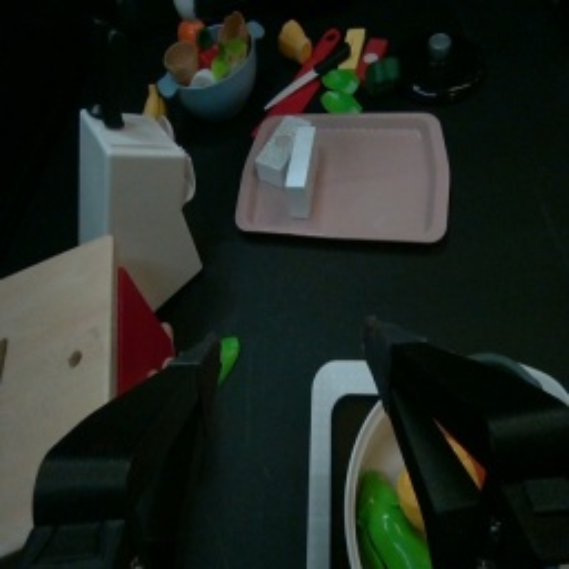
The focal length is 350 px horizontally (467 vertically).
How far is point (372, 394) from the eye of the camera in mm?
297

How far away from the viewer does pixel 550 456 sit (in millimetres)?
71

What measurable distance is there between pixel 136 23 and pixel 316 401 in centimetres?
63.7

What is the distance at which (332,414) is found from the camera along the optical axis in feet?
0.977

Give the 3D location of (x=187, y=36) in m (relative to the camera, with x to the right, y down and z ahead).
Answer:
(-0.134, -0.258, 0.474)

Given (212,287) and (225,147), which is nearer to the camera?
(212,287)

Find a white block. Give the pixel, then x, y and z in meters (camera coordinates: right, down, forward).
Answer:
(285, 156), at (0.000, -0.116, 0.413)

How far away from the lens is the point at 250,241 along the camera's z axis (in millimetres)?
399

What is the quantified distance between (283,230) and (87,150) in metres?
0.195

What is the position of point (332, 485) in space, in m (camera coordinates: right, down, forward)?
(0.037, 0.118, 0.276)

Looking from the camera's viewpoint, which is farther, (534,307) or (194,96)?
(194,96)

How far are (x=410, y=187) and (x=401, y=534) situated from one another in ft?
0.936

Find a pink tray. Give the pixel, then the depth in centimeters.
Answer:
(367, 190), 39.8 centimeters

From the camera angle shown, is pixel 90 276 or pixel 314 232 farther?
pixel 314 232

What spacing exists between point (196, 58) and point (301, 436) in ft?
1.282

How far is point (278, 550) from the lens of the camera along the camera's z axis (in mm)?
266

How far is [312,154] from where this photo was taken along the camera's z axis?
1.273 ft

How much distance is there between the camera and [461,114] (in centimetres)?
42.5

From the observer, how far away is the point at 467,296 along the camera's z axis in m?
0.325
